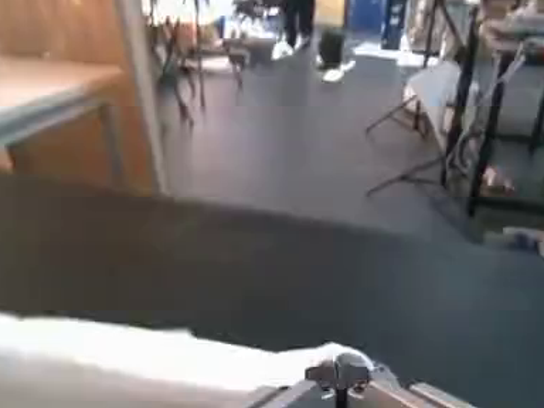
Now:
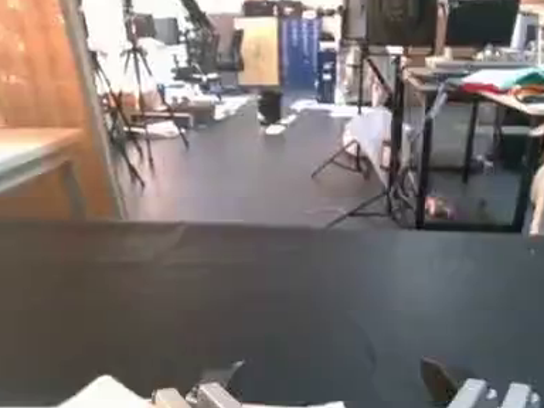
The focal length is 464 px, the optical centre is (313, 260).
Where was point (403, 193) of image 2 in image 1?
[460, 162]
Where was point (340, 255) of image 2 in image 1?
[376, 269]
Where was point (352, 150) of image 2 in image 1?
[412, 107]
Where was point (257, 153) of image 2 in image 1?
[311, 101]
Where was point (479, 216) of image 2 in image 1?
[542, 194]
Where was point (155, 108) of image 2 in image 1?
[211, 42]
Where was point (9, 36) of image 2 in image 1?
out of view
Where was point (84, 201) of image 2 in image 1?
[121, 147]
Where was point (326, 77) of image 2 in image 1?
[394, 21]
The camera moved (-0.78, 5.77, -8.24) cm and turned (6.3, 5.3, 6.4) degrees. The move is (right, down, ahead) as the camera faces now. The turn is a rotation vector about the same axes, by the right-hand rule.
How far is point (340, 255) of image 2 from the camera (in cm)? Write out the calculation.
Match in image 1: (376, 269)
Lens distortion: small
With the camera's turn undone = (376, 269) rotated by (-6.3, -5.3, -6.4) degrees = (337, 315)
Parallax in y = 315 − 255 = 60 px
Pixels from centre = 315 − 260 = 55 px
Depth = (focal length × move down − pixels from centre × move ahead) / parallax = (464 × 5.77 − 55 × (-8.24)) / 60 = (2677.28 − (-453.2)) / 60 = 3130.48 / 60 = 52.2 cm
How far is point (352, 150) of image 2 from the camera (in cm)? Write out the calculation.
Match in image 1: (412, 107)
Lens distortion: small
With the camera's turn undone = (412, 107) rotated by (-6.3, -5.3, -6.4) degrees = (352, 156)
Parallax in y = 156 − 150 = 6 px, too small to triangulate
Depth by eye ≈ 370.8 cm
